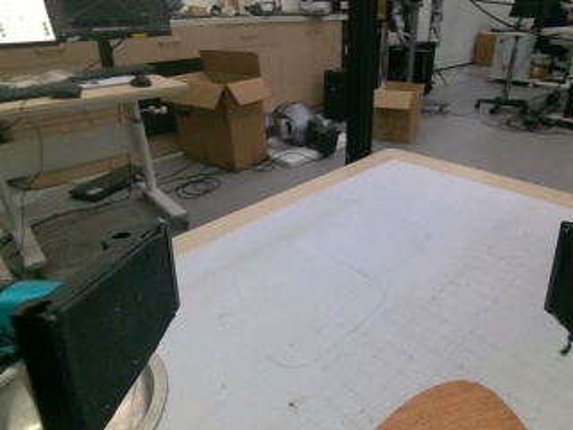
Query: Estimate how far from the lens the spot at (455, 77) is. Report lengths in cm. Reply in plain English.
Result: Approximately 496 centimeters.
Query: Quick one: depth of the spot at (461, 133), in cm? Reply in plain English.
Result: It's 293 centimeters away.
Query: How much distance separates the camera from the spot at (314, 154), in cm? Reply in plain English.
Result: 255 centimeters.
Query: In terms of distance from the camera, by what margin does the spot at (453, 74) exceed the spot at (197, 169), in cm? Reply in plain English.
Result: 270 centimeters, approximately.
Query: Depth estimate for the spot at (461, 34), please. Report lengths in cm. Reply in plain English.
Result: I'd estimate 524 centimeters.
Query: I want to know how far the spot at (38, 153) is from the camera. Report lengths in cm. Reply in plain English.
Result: Somewhere near 173 centimeters.
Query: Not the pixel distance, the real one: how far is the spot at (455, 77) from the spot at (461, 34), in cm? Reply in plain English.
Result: The distance is about 79 centimeters.
